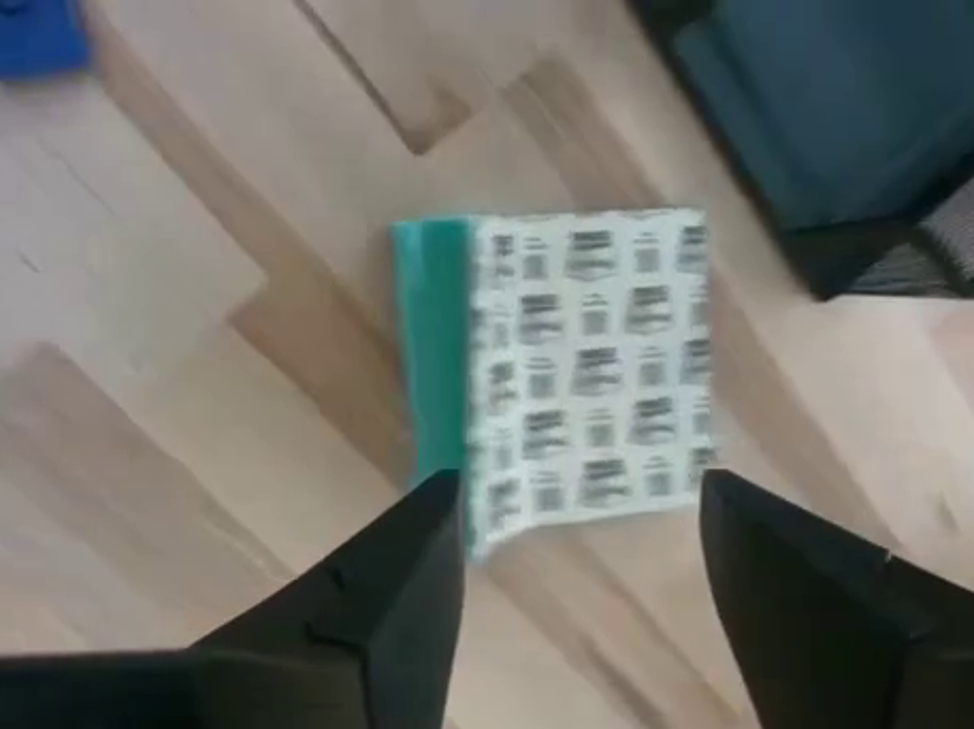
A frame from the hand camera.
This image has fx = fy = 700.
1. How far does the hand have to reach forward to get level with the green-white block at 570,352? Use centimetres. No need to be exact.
about 8 cm
